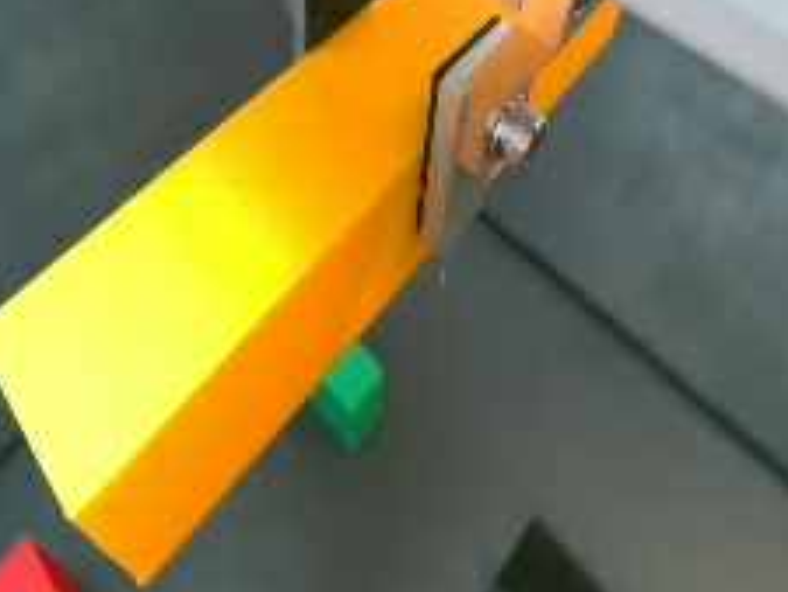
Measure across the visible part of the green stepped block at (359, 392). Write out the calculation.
Real size ≈ 4.4 cm
Endpoints: (329, 423), (379, 373)
Size in pixels = √((379 − 329)² + (423 − 373)²) = 71 px
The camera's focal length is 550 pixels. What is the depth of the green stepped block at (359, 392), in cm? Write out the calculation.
Distance = focal length × real size ÷ size in pixels = 550 × 4.4 ÷ 71 = 34.1 cm
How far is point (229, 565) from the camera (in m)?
0.337
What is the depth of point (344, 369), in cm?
34.7
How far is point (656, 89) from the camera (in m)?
0.378
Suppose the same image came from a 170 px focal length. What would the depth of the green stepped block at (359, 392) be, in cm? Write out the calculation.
Distance = focal length × real size ÷ size in pixels = 170 × 4.4 ÷ 71 = 10.5 cm
